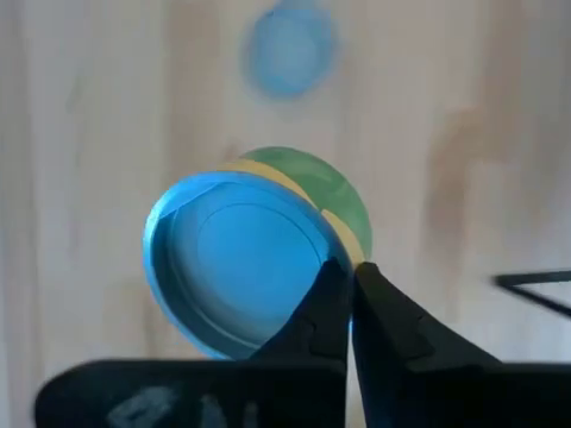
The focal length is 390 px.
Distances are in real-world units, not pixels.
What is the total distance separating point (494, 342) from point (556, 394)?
1.428 ft

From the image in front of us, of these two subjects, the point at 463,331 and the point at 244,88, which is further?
the point at 463,331

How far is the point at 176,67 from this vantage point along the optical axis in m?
0.30

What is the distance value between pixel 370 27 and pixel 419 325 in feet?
1.05

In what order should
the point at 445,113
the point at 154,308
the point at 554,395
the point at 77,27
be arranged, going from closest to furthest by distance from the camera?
the point at 554,395 → the point at 77,27 → the point at 154,308 → the point at 445,113

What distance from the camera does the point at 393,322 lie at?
69mm

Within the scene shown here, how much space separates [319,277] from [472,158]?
33.2cm

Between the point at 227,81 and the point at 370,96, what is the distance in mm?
124

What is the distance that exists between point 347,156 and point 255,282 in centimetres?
23.4

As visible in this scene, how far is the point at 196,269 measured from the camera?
5.08 inches

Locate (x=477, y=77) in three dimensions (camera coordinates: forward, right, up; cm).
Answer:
(35.1, 18.2, 12.9)

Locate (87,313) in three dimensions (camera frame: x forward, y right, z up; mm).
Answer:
(318, -159, -80)

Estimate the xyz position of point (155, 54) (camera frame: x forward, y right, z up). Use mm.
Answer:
(299, -99, 123)

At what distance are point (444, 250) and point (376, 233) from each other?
0.249 ft

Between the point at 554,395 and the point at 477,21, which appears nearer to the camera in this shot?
the point at 554,395

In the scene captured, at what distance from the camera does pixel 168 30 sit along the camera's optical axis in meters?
0.30

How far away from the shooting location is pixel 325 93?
0.33 metres

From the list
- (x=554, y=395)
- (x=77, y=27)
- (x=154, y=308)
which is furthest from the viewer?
(x=154, y=308)

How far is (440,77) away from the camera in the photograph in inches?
13.54

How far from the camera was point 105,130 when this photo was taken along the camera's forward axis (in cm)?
30.0

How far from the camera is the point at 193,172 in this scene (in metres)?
0.32

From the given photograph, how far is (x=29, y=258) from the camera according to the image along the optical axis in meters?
0.30

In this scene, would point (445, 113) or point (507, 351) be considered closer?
point (445, 113)
